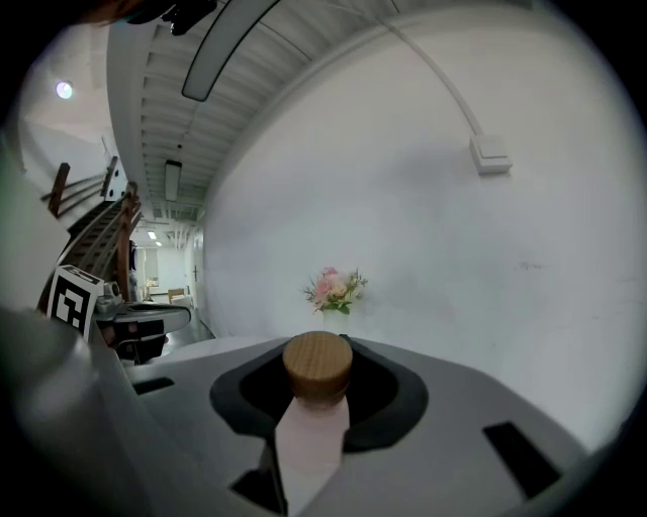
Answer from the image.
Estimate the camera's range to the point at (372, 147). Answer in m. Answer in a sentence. I'd say 0.405 metres.
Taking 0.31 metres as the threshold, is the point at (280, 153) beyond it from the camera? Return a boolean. True
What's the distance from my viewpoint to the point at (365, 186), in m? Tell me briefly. Roughly 0.429 metres.
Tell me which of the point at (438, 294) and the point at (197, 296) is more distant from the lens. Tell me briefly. the point at (197, 296)
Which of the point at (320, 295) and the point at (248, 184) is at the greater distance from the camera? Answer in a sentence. I'd go with the point at (248, 184).
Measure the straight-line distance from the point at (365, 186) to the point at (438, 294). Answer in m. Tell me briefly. 0.362 metres
